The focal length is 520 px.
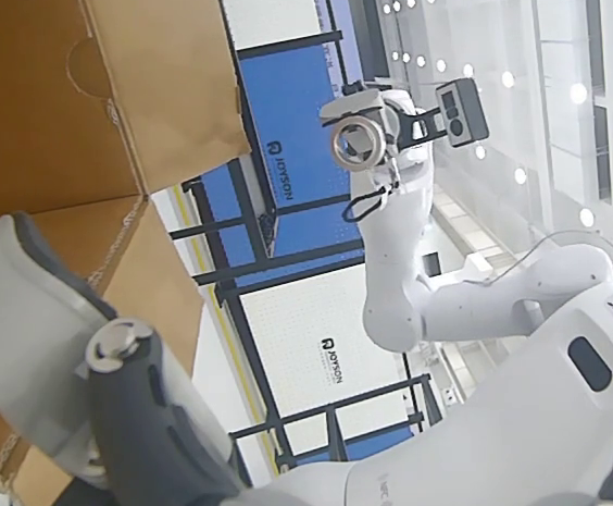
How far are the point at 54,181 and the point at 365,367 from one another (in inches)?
141.49

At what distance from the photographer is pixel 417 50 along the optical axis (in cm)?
686.5

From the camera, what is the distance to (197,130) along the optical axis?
1.757 ft

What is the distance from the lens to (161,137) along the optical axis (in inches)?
19.87

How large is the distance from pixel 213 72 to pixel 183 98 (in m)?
0.04

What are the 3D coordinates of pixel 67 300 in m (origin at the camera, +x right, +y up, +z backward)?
(-0.041, -0.008, -0.101)

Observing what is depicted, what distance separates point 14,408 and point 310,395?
4033mm

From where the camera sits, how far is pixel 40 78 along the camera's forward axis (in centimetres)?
44.7

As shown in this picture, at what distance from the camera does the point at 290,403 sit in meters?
4.03

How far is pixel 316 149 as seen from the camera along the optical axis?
328.0cm

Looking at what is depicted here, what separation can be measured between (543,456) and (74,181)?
462 millimetres

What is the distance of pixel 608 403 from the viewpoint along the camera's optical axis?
39.9cm

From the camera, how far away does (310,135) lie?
10.642 ft

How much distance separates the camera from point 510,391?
498mm

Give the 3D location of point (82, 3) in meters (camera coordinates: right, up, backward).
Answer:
(-0.175, 0.194, -0.424)

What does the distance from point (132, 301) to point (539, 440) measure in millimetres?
344

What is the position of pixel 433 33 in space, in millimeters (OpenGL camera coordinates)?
(1668, 2980, -6662)
